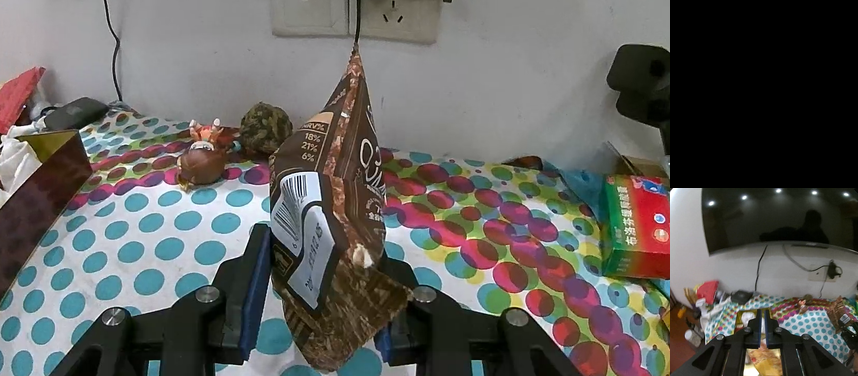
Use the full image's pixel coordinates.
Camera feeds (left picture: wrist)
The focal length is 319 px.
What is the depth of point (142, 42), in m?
0.392
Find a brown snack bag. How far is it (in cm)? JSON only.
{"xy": [341, 173], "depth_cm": 9.7}
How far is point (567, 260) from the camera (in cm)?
17.6
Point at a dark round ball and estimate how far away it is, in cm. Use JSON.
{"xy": [265, 122], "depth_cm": 30.8}
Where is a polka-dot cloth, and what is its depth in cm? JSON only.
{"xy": [133, 230], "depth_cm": 23.3}
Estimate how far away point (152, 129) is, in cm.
40.7
